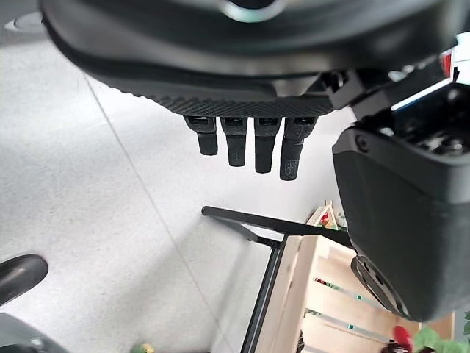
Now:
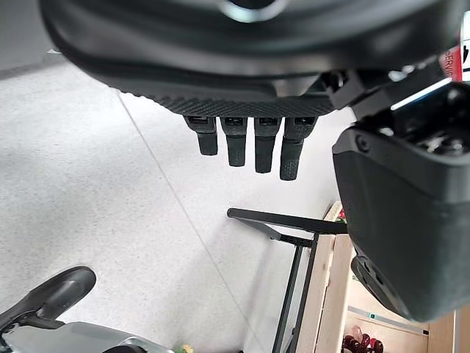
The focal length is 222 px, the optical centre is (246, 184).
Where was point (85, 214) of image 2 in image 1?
[41, 200]
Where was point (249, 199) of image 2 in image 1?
[227, 198]
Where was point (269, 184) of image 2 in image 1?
[251, 184]
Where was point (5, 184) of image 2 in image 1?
out of view
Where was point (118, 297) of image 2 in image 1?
[73, 290]
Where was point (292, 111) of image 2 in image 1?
on the gripper
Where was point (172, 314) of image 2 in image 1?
[133, 311]
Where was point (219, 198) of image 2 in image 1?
[194, 195]
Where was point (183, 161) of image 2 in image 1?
[156, 153]
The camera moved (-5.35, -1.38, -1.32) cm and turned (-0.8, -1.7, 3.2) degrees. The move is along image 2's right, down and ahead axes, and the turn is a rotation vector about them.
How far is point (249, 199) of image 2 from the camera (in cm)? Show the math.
Match in image 1: (227, 198)
Lens distortion: small
Without the rotation = (227, 198) rotated by (0.8, 1.7, -3.2) degrees = (234, 196)
Parallax in x = 234 - 249 = -15 px
Pixels from centre = 234 - 246 = -12 px
Depth = (focal length · move right - pixels from centre · move ahead) / parallax = (222 · (-5.35) - (-12) · (-1.32)) / (-15) = (-1187.7 - 15.84) / (-15) = -1203.54 / (-15) = 80.2 cm
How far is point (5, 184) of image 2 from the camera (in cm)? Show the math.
Match in image 1: out of view, so can't triangulate
Estimated depth ≈ 36.5 cm
